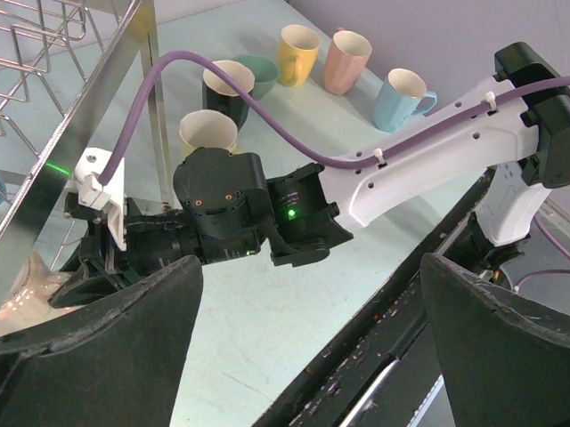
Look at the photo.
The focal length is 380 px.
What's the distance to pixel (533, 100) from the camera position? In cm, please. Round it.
About 28cm

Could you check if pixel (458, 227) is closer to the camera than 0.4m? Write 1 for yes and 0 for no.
0

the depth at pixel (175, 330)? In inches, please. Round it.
About 5in

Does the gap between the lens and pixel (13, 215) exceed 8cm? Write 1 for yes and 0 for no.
1

